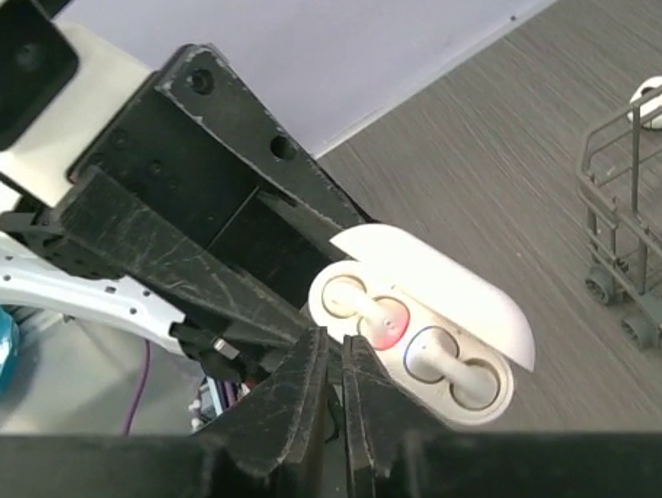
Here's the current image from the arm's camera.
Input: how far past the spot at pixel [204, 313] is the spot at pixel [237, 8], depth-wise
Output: Approx. 43.8cm
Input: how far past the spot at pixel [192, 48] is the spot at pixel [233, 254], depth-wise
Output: Approx. 3.3cm
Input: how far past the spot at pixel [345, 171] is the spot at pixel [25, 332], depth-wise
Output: Approx. 10.7cm
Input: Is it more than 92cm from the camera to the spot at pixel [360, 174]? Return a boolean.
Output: False
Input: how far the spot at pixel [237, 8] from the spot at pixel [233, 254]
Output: Approx. 50.6cm
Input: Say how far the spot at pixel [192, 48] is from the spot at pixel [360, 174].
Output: Approx. 49.8cm
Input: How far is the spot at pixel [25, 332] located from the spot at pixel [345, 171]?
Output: Approx. 50.2cm
